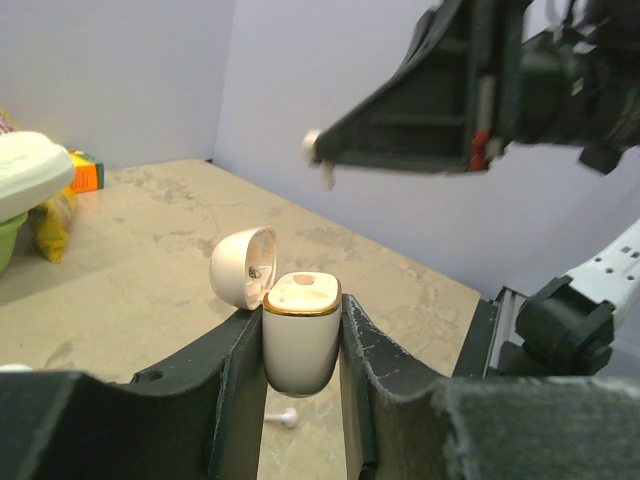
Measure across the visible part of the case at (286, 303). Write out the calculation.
Actual size ≈ 5.0 cm
Opposite edges: (243, 231), (331, 376)
Size in the image = √((331 − 243)² + (376 − 231)²) = 170 px
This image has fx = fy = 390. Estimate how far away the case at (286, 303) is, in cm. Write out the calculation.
Depth = focal length × actual size / size in the image = 390 × 5.0 / 170 = 11.5 cm
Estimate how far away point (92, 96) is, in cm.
65.9
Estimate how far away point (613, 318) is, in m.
0.382
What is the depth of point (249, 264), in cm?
12.0
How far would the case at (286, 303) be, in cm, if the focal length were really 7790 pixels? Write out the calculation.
Depth = focal length × actual size / size in the image = 7790 × 5.0 / 170 = 229.1 cm
